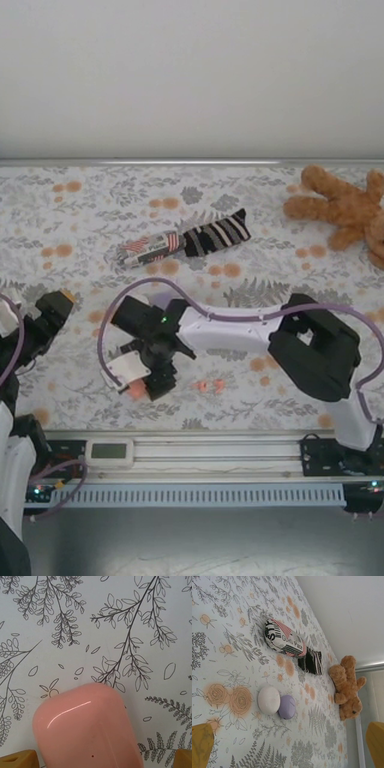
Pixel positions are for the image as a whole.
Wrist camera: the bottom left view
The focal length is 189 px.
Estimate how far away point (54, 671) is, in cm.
9.8
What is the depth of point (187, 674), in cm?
10.8
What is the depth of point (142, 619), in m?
0.102
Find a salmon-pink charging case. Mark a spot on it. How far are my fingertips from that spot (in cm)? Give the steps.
Where the fingertips would meet: pixel (106, 758), depth ≈ 9.4 cm
Salmon-pink charging case: pixel (88, 743), depth ≈ 8.5 cm
Ahead = object depth − fingertip depth = 8.5 − 9.4 = -0.9 cm
Right of the fingertips ≈ -0.8 cm
Down from the fingertips ≈ -1.0 cm
Total distance = √(ahead² + right² + down²) = √((-0.9)² + (-0.8)² + (-1.0)²) = 1.6 cm
